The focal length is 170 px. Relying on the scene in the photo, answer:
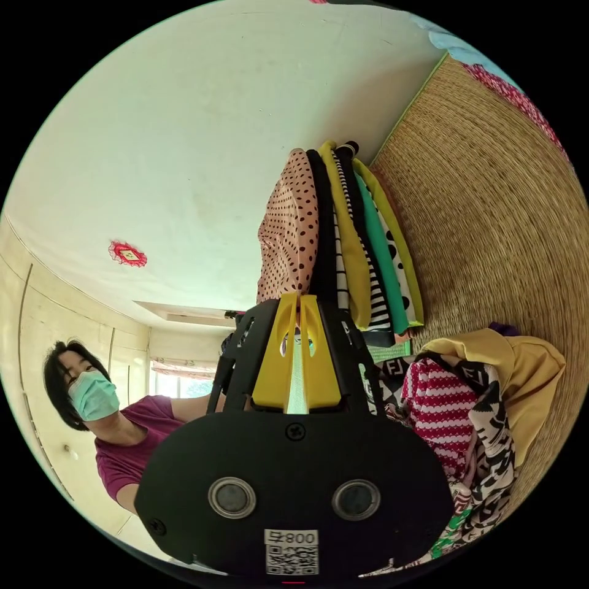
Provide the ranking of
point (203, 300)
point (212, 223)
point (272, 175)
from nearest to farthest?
point (272, 175)
point (212, 223)
point (203, 300)

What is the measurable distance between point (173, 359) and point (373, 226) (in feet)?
13.282

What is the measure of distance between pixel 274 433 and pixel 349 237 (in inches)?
6.85

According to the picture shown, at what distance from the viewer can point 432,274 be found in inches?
6.77

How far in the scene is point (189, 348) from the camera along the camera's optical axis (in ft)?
10.174

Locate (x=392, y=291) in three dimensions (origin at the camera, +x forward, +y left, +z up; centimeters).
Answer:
(16.2, -10.2, 0.8)

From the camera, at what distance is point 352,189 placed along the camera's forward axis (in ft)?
0.624

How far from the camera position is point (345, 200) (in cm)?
17.8

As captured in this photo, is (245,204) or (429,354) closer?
(429,354)

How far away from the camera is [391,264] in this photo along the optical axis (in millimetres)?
170

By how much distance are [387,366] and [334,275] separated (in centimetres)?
12.4

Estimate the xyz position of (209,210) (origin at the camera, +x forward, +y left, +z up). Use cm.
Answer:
(44.2, 26.1, 27.1)

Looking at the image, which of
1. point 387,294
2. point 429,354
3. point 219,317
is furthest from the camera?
point 219,317

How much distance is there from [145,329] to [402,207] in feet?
13.951

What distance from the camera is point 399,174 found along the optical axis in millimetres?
204

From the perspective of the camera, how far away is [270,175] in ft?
1.149

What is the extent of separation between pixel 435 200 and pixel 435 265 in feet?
0.284

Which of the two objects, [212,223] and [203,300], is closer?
[212,223]

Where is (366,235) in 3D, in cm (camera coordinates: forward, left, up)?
(18.2, -8.3, 7.5)

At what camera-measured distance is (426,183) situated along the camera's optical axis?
0.524 ft

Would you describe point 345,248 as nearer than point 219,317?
Yes

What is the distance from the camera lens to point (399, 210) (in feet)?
0.708

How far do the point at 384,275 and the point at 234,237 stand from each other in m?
0.561
